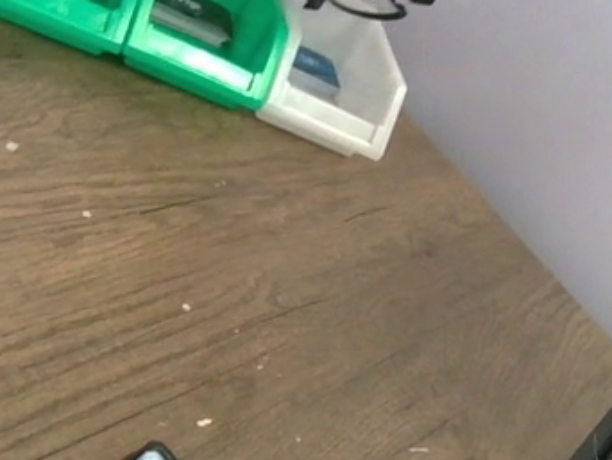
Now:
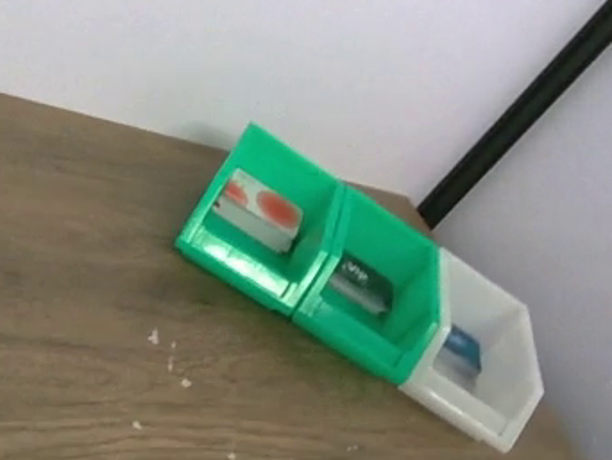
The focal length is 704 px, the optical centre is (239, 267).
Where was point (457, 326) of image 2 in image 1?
[305, 47]
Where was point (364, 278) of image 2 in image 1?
[196, 8]
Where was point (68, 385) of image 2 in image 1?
out of view
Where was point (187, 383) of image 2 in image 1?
[13, 146]
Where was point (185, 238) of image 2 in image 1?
out of view
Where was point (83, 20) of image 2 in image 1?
out of view
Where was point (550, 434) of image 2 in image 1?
[416, 141]
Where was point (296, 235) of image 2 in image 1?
out of view
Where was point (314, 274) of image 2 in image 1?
out of view
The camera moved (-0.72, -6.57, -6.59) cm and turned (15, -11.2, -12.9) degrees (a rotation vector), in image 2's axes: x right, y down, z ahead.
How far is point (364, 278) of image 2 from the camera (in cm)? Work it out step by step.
In image 1: (196, 8)
Lens distortion: small
Without the rotation = (196, 8) rotated by (-15, 11.2, 12.9) degrees = (369, 212)
Disparity in y = 212 − 278 = -66 px
Pixels from centre = 212 − 267 = -55 px
Depth = (focal length × move down − pixels from centre × move ahead) / disparity = (704 × (-6.57) − (-55) × (-6.59)) / (-66) = (-4625.28 − 362.45) / (-66) = -4987.73 / (-66) = 75.6 cm
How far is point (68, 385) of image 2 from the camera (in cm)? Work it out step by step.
In image 1: out of view, so can't triangulate
Depth by eye ≈ 47.9 cm
